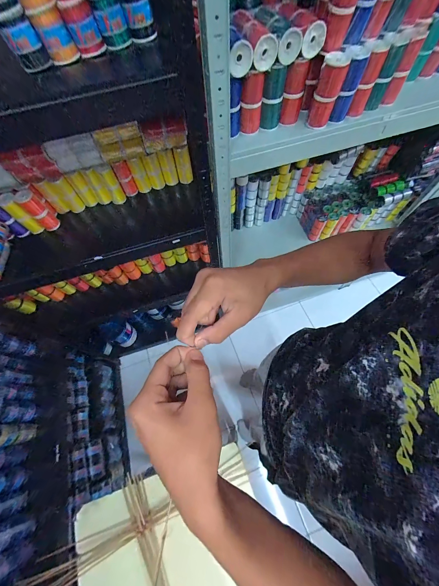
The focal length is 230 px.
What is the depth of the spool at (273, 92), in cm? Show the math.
Edge pixels: (278, 62), (267, 130)
Physical size ≈ 13.5 cm
Apparent size = √((278 − 267)² + (130 − 62)²) = 69 px
Depth = focal length × physical size / apparent size = 230 × 13.5 / 69 = 45.0 cm
